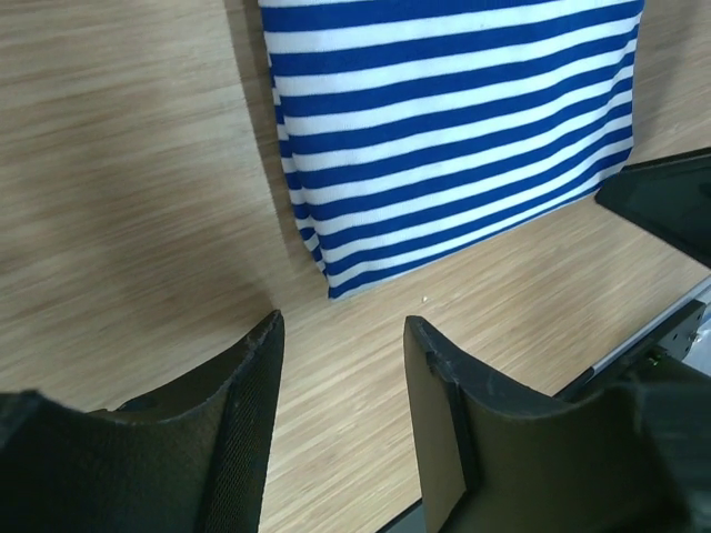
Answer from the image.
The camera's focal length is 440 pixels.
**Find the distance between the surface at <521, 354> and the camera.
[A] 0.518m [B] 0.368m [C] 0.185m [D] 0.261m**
D

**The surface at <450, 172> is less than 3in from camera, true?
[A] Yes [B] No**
B

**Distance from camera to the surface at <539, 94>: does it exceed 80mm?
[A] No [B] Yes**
B

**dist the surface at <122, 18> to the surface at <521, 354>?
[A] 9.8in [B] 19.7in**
A

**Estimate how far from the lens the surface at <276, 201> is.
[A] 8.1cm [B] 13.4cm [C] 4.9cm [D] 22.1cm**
B

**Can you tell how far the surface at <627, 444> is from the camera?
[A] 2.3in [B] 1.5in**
B

